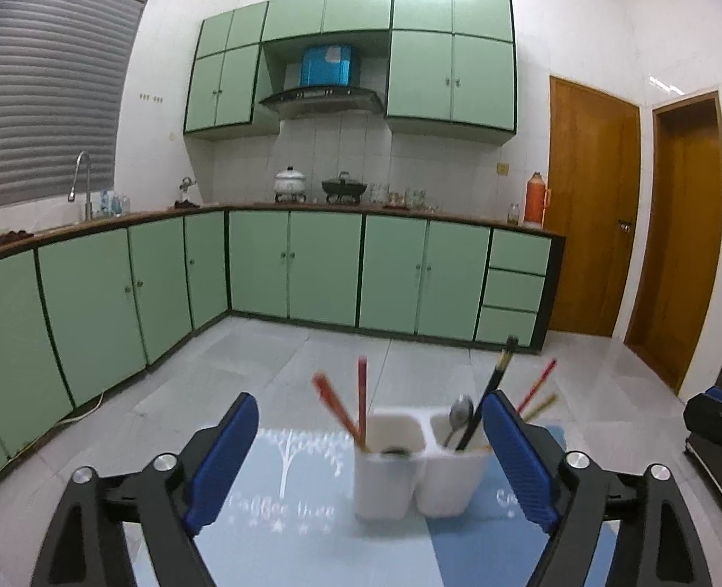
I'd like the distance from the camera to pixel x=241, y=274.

roughly 2.10 metres

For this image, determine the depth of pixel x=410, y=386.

roughly 1.51 metres

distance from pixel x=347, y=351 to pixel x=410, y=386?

roughly 0.46 metres

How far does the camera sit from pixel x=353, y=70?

roughly 1.92 metres

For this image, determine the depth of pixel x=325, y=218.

roughly 1.87 metres

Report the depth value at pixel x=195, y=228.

roughly 1.70 metres

